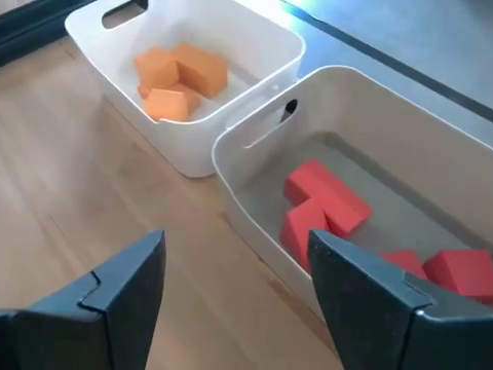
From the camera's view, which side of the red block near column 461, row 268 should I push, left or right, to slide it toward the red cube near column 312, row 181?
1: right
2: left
1
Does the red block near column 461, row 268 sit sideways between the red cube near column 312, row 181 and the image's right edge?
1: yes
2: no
1
